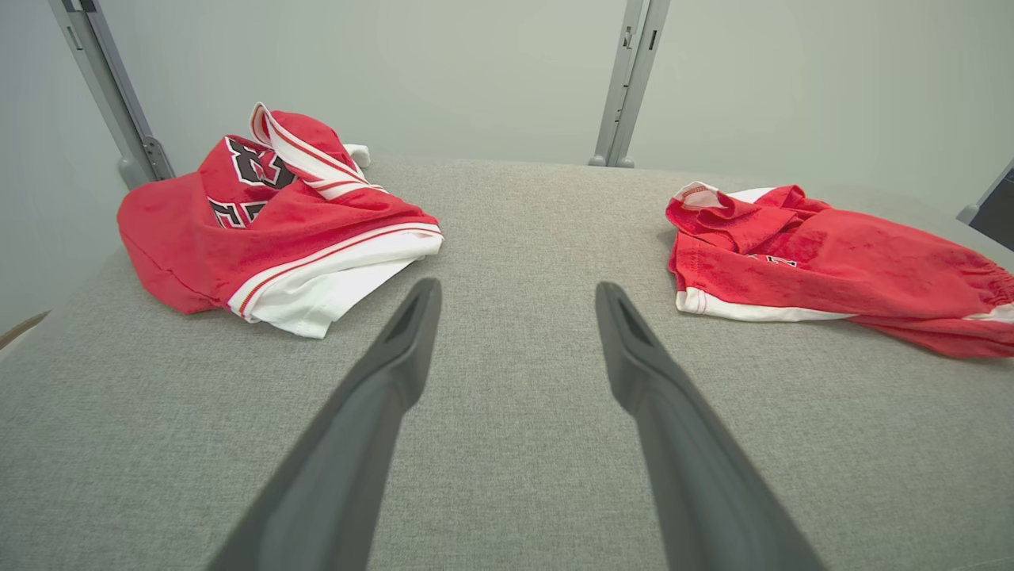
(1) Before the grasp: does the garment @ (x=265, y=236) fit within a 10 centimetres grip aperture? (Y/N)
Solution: N
